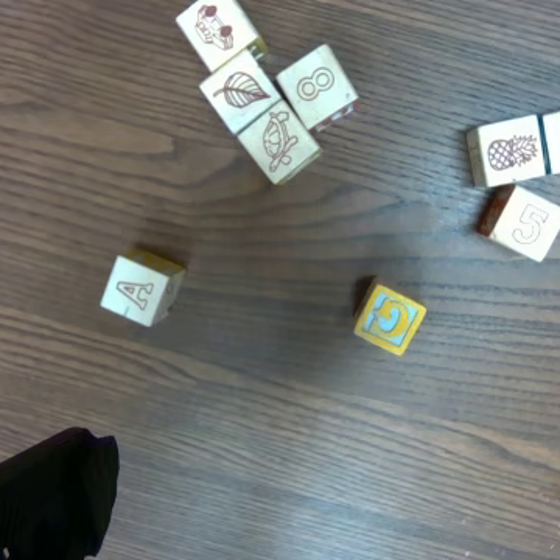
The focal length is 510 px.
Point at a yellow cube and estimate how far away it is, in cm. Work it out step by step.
Position in the image: (392, 313)
Edges: (362, 305), (414, 333)
Apparent size = √((414 − 362)² + (333 − 305)²) = 59 px
Physical size ≈ 3.1 cm
Distance = focal length × physical size / apparent size = 510 × 3.1 / 59 = 26.8 cm
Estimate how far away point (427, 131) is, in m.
0.28
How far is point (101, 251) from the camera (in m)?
0.29
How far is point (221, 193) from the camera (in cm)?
28.7
